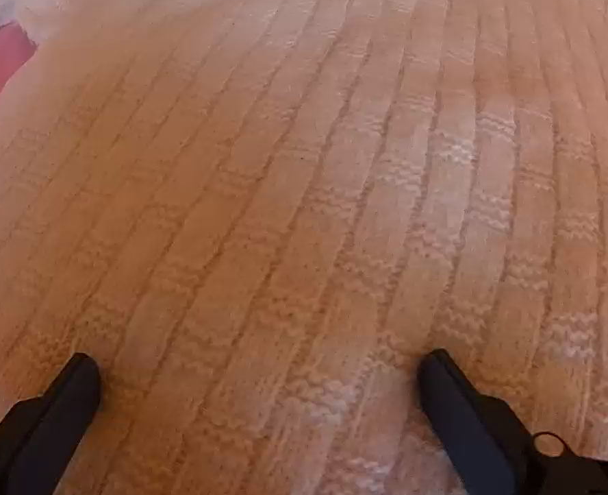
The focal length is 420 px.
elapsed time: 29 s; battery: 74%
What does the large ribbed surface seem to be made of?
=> It seems to be made of soft knitted yarn.
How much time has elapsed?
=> 29 seconds
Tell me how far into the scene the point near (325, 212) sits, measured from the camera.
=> Approx. 5.0 in
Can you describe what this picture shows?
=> Two dark gripper fingers are held over a peach-coloured knitted fabric with ribbed lines and small textured bands, with a bit of red at the left edge.
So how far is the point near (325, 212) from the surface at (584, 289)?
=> Approx. 3.2 in
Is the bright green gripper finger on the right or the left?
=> Neither; both gripper fingers are dark, not green.
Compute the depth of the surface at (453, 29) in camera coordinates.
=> Approx. 7.1 in
